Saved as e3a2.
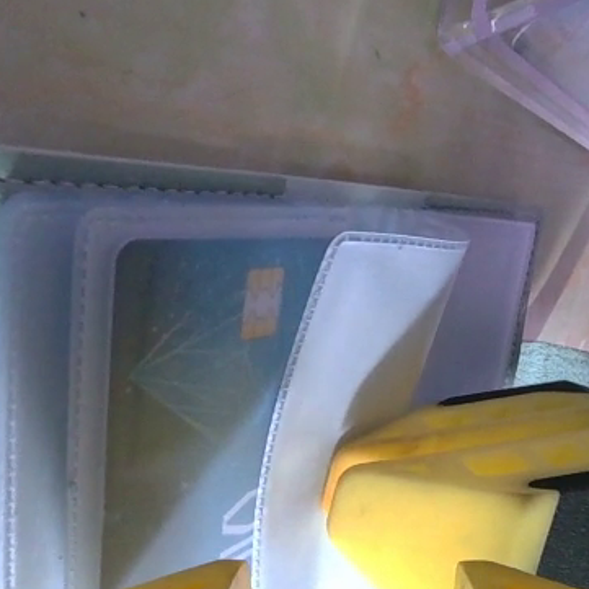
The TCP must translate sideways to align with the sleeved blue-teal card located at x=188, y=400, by 1 inch to the left.
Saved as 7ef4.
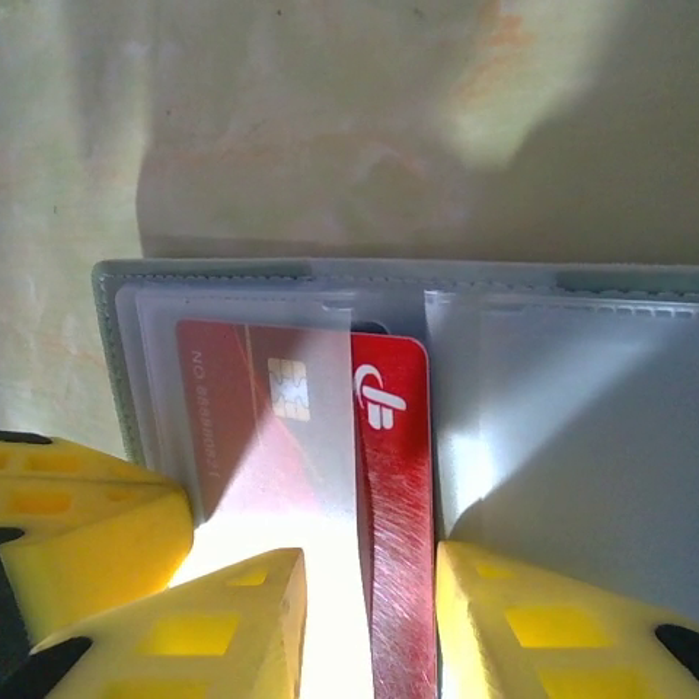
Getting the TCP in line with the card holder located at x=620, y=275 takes 1 inch to the right and 2 inches up.
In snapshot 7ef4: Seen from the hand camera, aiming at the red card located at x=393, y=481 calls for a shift up.
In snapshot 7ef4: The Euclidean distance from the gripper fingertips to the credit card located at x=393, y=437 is 1 inch.
